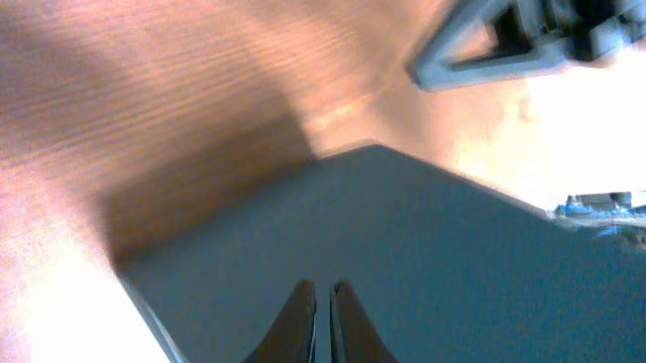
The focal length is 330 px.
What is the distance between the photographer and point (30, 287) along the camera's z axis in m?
0.197

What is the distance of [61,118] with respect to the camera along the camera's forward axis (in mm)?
214

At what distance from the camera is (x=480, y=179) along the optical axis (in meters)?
0.583

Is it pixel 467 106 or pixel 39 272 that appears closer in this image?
pixel 39 272

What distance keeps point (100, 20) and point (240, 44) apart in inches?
4.33

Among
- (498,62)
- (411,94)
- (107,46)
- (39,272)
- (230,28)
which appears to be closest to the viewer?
(498,62)

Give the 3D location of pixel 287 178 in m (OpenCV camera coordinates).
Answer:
(-0.036, -0.003, 0.310)

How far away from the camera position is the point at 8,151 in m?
0.196

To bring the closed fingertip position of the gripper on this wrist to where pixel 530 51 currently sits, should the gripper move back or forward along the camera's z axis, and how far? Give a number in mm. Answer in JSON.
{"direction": "forward", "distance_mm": 75}

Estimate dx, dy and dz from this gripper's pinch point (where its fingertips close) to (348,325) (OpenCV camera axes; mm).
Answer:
(6, -5, -29)

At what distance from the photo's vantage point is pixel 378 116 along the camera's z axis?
42.0cm

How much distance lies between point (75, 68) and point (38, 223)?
0.347ft

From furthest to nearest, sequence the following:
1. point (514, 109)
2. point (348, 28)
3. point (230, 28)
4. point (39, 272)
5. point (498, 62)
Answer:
1. point (514, 109)
2. point (348, 28)
3. point (230, 28)
4. point (39, 272)
5. point (498, 62)

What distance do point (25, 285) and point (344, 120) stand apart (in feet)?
1.004

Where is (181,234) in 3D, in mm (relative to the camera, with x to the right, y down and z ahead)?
(-112, 41, 253)

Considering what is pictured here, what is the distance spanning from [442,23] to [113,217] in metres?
0.243

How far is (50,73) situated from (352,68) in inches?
11.47

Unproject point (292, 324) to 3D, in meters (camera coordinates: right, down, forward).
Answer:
(-0.007, 0.029, 0.067)

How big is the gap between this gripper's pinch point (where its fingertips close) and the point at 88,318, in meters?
0.202

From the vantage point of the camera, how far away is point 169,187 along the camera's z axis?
253 mm

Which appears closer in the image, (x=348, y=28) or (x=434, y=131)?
(x=348, y=28)

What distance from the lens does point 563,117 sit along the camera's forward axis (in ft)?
2.726

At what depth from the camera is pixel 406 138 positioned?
455 mm

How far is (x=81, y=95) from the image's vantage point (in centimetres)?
22.2

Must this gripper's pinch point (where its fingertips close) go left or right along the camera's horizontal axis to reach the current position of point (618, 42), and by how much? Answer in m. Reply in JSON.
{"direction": "right", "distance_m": 0.140}

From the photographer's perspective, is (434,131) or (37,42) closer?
(37,42)

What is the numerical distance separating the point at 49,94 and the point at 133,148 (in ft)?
0.190
